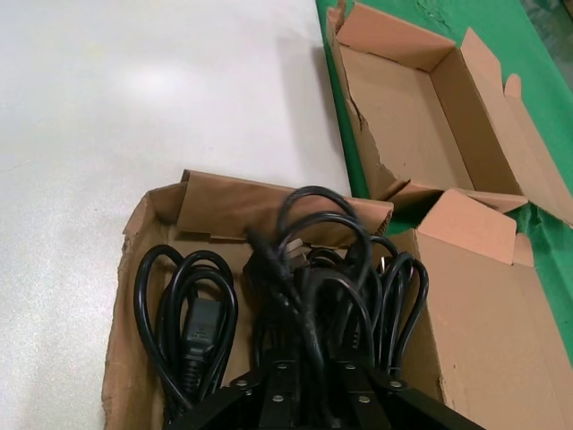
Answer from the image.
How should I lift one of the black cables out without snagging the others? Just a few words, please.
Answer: Slowly, gripping its bundled coil
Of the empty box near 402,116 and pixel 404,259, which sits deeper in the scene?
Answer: empty box near 402,116
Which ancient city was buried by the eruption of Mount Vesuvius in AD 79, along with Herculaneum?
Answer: Pompeii was buried by that eruption.
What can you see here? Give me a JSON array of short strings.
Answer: ["black cables", "cardboard boxes", "white surface", "green covering", "black gripper"]
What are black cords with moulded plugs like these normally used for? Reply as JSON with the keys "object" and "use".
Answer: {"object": "power cord", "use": "connecting electrical equipment to a power supply"}
